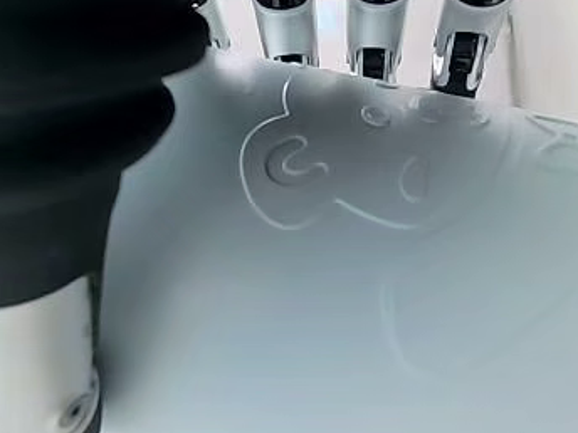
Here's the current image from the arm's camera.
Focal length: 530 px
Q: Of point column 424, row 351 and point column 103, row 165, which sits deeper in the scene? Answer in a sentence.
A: I'd go with point column 424, row 351.
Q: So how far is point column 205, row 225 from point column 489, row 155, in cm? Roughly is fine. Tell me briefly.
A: Close to 6 centimetres.
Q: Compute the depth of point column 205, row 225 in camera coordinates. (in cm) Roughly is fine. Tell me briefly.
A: Somewhere near 10 centimetres.
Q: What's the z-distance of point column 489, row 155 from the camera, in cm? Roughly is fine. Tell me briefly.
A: Close to 11 centimetres.
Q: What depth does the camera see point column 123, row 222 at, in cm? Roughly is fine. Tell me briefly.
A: Around 10 centimetres.
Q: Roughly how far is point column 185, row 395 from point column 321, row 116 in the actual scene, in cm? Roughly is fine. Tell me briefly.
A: Approximately 6 centimetres.
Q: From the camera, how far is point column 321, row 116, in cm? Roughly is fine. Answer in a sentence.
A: I'd say 11 centimetres.
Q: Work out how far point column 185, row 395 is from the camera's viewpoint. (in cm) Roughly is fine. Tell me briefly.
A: Close to 10 centimetres.
